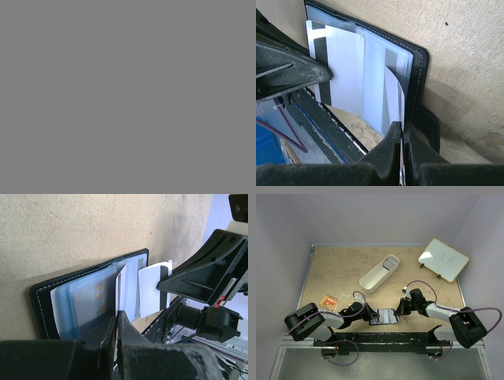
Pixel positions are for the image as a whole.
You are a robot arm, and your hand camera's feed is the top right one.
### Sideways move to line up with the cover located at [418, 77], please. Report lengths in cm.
right 1.1 cm

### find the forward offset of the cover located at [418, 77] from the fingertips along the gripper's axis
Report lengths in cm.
2.1 cm

